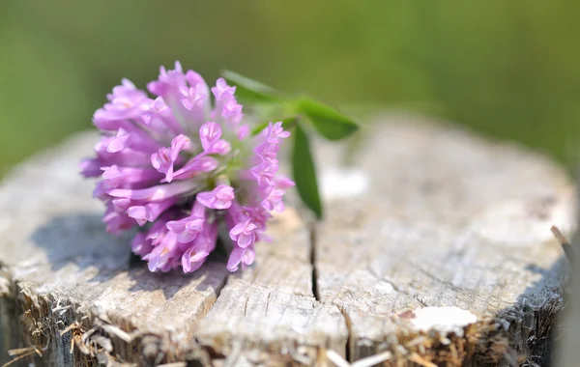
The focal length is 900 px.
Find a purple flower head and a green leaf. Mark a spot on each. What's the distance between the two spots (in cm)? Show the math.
Purple flower head: at (185, 170), depth ≈ 11.5 cm
Green leaf: at (305, 172), depth ≈ 13.4 cm
Difference in the image plane ≈ 1.6 cm
Depth difference = 13.4 − 11.5 = 1.9 cm
Total distance = √(difference in the image plane² + depth difference²) = √(1.6² + 1.9²) = 2.5 cm
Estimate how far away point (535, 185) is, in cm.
15.8
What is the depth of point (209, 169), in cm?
11.8
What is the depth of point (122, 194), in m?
0.115
